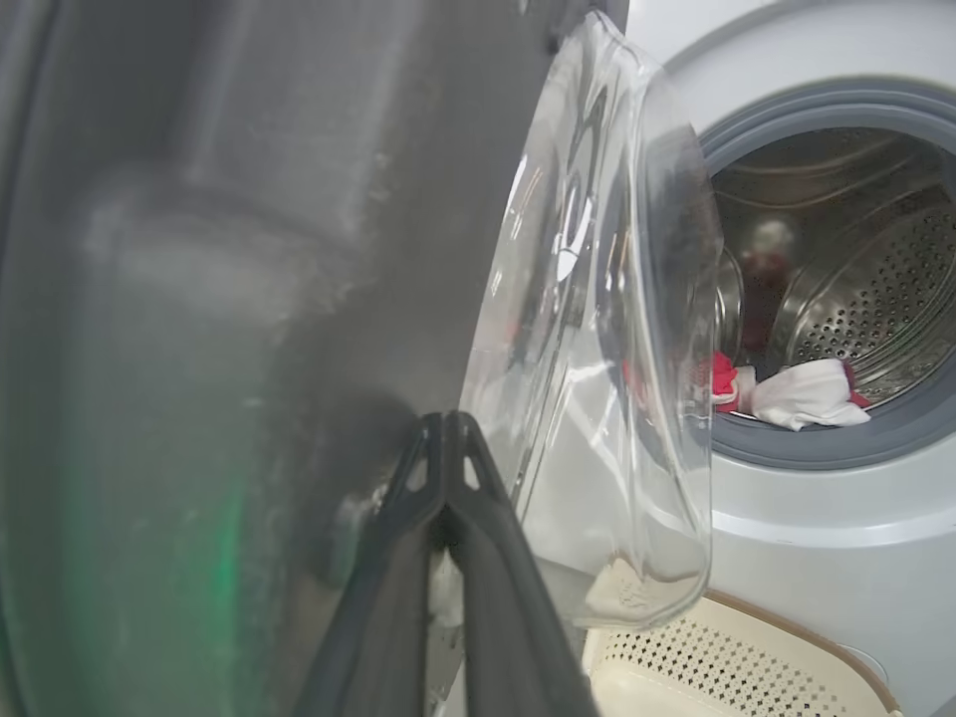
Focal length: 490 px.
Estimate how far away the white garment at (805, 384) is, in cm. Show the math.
Real size ≈ 6.3 cm
Edge pixels: (803, 363), (811, 424)
Size in pixels = √((811 - 803)² + (424 - 363)²) = 62 px
Distance from the camera = focal length × real size / size in pixels = 490 × 6.3 / 62 = 49.8 cm
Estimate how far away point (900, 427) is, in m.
0.433
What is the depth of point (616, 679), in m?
0.570
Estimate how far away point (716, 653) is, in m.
0.548
